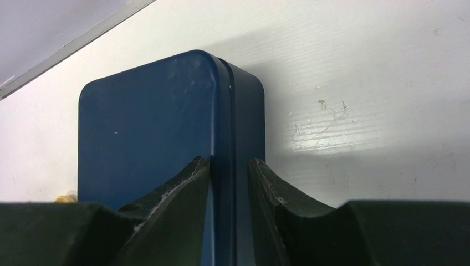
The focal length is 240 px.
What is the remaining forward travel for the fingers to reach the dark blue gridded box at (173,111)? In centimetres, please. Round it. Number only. 4
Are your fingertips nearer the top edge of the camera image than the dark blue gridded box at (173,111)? no
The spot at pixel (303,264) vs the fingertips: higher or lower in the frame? lower
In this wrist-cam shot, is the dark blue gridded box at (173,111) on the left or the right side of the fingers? left
